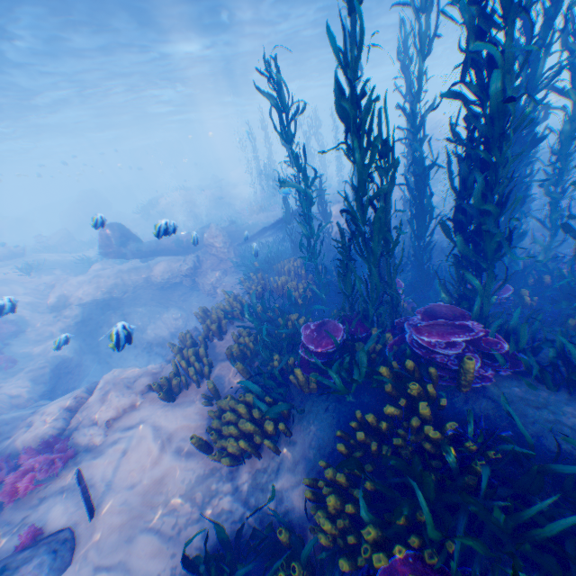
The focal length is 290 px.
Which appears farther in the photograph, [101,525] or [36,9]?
[36,9]

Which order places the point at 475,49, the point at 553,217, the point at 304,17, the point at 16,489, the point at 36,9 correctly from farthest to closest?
the point at 304,17 > the point at 36,9 > the point at 553,217 > the point at 16,489 > the point at 475,49

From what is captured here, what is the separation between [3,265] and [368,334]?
81.7ft

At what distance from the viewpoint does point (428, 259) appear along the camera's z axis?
802cm

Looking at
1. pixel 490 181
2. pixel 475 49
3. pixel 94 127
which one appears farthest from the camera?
pixel 94 127

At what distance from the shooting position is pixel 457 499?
3285 millimetres

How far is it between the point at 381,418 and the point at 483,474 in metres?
1.68

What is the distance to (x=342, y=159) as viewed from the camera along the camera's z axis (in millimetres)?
74812

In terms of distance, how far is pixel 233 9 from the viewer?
53.4 feet

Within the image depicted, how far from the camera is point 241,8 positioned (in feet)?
53.7

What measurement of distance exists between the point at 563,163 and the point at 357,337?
6.57m

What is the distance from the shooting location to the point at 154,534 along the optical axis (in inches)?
187

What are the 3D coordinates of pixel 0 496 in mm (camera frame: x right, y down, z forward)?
(-5647, 4092, 5656)

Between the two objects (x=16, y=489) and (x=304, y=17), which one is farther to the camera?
(x=304, y=17)

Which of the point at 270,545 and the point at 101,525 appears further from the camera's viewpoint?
the point at 101,525

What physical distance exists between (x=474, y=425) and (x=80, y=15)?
71.2 ft

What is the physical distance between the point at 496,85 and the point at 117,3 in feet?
58.6

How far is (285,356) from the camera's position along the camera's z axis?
628cm

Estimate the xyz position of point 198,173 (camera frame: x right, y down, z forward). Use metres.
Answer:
(-16.73, -21.44, 53.81)

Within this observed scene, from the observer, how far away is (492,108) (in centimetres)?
398

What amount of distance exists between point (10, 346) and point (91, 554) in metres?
13.7

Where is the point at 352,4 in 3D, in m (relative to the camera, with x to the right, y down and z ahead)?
(0.88, -3.87, 3.92)

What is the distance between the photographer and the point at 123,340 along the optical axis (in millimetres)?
6152
